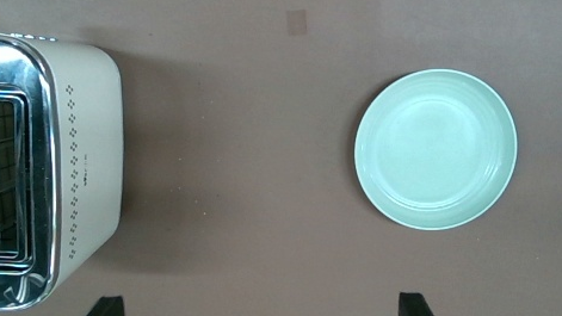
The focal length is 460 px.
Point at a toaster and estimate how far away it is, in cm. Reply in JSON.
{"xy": [31, 106], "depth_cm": 38.5}
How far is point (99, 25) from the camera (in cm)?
55.8
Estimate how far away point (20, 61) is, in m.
0.380
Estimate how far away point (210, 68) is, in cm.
56.7
